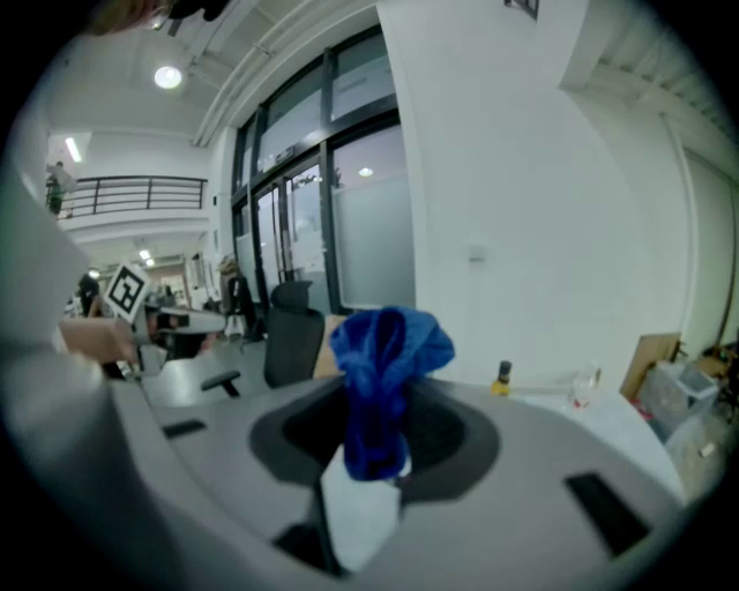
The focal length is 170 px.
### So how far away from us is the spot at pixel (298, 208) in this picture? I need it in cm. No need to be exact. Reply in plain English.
It's roughly 196 centimeters from the lens.

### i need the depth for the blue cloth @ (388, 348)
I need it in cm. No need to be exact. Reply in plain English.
Maybe 9 centimeters.

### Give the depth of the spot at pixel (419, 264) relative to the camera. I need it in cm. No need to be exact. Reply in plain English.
Its depth is about 108 centimeters.

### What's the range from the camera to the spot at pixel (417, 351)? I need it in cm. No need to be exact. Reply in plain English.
Roughly 9 centimeters from the viewpoint.

